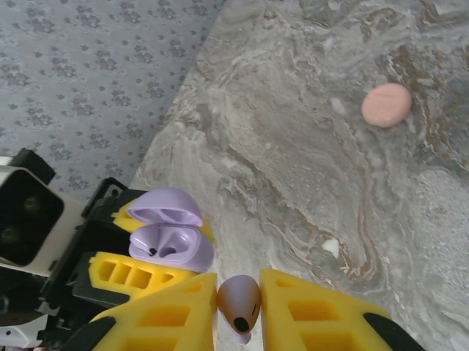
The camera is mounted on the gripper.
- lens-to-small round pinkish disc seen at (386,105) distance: 30.3 cm
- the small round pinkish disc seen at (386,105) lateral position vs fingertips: right 15.9 cm
